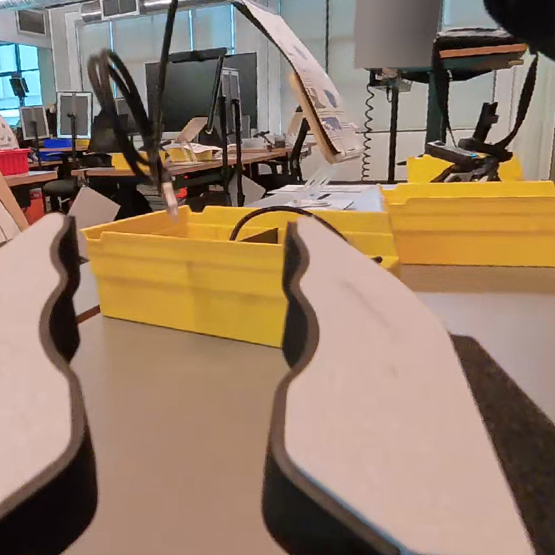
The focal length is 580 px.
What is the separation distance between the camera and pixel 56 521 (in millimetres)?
67

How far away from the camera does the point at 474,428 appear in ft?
0.266

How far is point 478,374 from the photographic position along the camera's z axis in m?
0.090

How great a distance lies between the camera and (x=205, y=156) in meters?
4.070

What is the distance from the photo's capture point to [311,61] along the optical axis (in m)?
1.554

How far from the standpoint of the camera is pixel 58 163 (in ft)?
14.329
